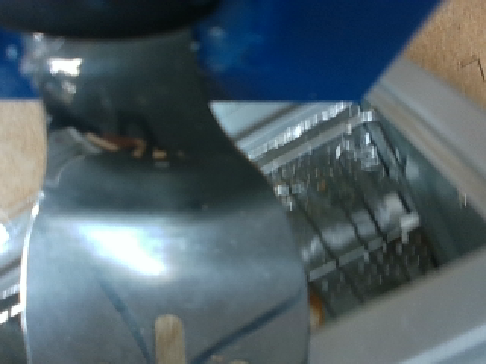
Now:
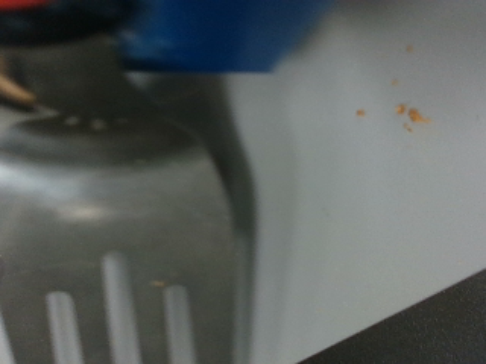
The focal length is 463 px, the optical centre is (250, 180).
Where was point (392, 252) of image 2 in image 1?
out of view
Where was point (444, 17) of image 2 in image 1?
out of view
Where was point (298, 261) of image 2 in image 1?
out of view
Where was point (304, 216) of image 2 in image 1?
out of view
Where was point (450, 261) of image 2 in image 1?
out of view
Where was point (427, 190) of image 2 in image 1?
out of view
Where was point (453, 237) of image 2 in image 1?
out of view
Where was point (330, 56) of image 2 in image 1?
out of view
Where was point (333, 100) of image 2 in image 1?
out of view
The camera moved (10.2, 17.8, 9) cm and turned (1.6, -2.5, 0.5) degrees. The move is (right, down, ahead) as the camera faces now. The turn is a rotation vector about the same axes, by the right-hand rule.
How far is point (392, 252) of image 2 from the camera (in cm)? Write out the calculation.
In image 1: out of view, so can't triangulate
Depth by eye ≈ 9.9 cm
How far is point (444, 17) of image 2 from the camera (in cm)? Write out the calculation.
In image 1: out of view, so can't triangulate
Depth by eye ≈ 8.1 cm
